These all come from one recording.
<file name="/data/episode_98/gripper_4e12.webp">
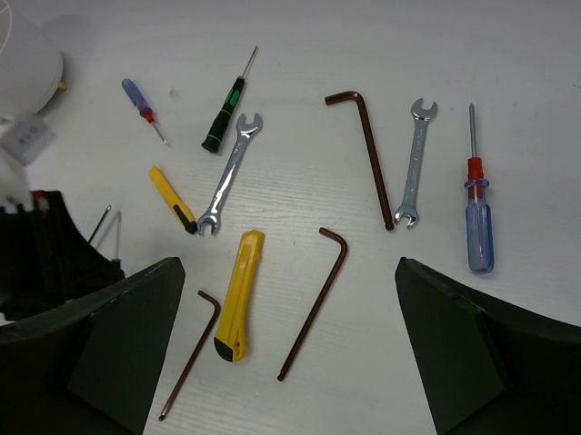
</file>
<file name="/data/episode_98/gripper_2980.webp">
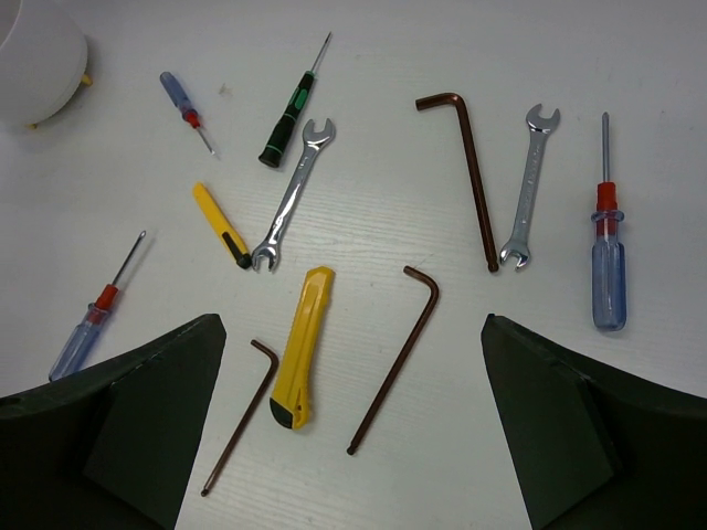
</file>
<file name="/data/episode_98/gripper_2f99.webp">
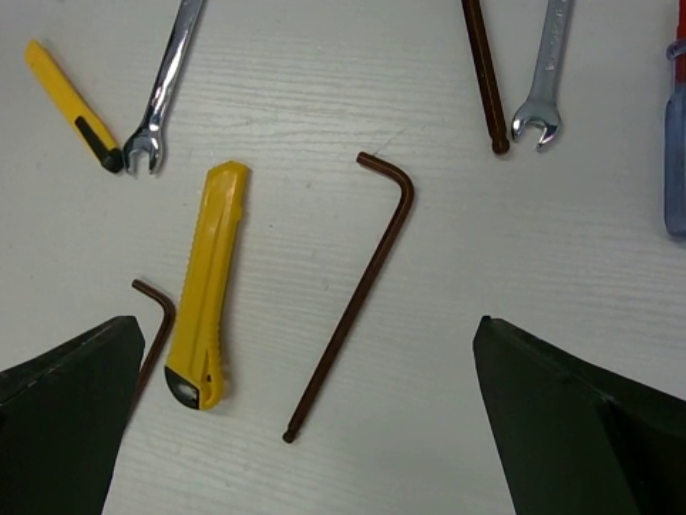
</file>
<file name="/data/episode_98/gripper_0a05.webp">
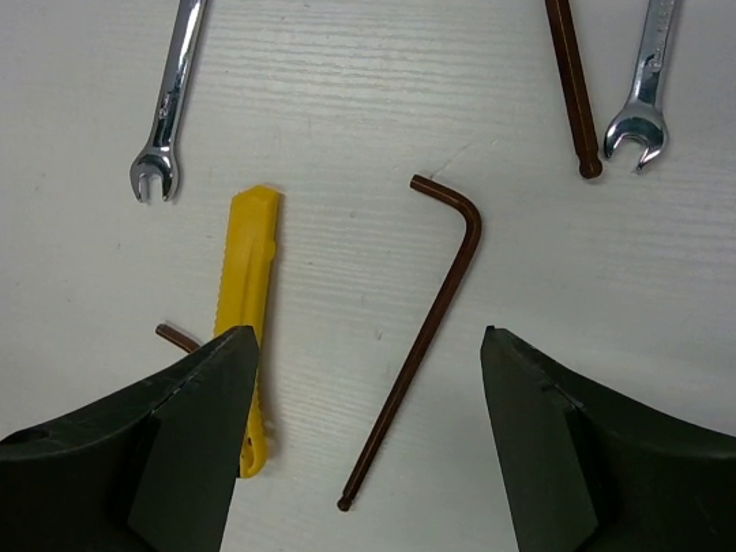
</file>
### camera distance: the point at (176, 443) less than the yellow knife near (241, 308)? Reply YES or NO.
YES

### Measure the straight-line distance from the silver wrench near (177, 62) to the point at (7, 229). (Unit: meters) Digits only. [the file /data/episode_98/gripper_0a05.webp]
0.134

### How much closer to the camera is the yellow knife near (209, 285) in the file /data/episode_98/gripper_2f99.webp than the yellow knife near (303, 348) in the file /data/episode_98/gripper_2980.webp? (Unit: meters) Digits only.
0.057

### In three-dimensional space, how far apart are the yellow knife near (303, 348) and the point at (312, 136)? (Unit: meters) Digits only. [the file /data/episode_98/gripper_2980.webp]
0.187

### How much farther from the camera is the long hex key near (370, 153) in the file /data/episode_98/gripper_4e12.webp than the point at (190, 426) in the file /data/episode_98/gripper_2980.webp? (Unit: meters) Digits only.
0.232

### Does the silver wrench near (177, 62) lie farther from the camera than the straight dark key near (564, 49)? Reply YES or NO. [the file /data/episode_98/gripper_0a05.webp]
YES

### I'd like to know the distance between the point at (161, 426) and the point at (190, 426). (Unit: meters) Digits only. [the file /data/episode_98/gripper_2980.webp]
0.018

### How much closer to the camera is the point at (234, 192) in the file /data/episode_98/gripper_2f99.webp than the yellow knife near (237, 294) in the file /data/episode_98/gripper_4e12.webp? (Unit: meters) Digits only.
0.062

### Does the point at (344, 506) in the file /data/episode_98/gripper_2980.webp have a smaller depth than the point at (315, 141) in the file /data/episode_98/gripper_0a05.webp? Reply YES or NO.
NO

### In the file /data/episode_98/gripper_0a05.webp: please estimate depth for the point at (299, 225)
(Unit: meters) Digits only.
0.230

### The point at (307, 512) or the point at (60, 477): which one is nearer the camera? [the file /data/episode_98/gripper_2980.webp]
point at (60, 477)

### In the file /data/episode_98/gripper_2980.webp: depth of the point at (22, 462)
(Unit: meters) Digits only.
0.062

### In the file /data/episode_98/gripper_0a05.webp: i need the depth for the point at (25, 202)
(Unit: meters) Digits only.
0.274

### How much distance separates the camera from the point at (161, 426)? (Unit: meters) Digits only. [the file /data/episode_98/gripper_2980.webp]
0.104

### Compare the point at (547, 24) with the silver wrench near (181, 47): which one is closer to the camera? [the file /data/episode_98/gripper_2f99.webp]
point at (547, 24)

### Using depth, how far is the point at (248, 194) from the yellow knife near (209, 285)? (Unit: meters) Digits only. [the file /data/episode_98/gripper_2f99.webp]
0.051

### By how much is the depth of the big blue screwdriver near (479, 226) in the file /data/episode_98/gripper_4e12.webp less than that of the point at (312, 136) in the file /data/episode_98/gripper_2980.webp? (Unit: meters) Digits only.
0.088

